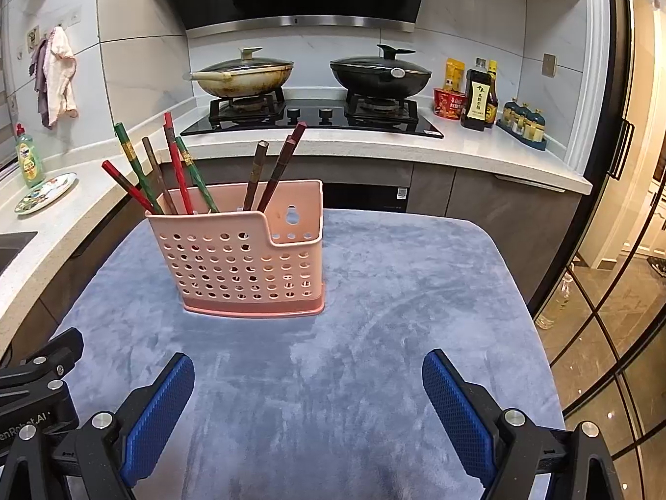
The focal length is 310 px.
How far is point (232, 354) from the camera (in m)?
0.323
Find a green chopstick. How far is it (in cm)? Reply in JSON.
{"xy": [120, 133], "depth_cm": 21.1}
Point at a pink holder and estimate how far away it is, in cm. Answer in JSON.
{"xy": [235, 261], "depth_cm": 30.8}
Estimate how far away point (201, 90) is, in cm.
108.9
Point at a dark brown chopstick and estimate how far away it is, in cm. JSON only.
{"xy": [262, 146], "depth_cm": 20.9}
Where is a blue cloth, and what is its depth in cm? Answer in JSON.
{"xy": [308, 460], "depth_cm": 23.4}
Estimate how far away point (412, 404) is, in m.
0.268
